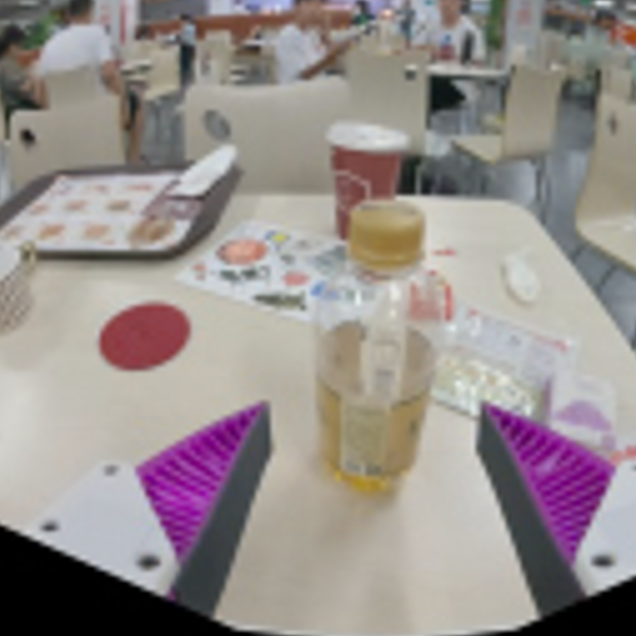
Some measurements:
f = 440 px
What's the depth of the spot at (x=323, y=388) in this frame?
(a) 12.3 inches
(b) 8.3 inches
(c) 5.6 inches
b
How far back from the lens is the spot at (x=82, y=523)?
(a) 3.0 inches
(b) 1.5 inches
a
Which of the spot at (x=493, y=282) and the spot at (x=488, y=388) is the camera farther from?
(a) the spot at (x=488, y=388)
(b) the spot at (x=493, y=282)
b
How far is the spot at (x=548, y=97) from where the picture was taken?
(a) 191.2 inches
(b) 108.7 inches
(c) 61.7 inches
c
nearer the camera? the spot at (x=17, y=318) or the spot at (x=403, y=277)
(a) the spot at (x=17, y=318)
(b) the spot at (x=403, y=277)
b
